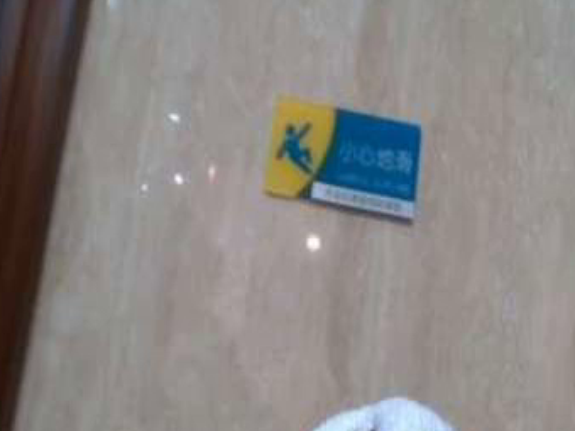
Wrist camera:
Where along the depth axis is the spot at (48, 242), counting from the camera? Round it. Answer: around 44 cm
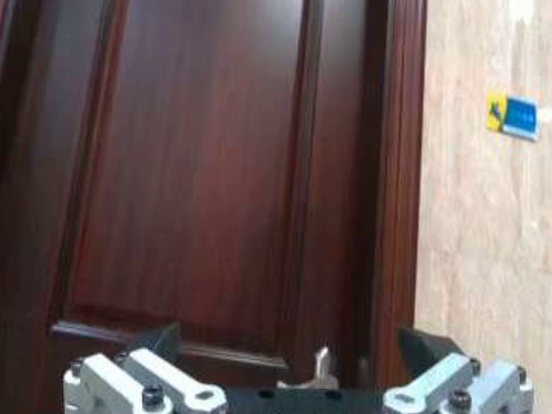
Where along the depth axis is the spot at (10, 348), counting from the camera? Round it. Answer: around 77 cm
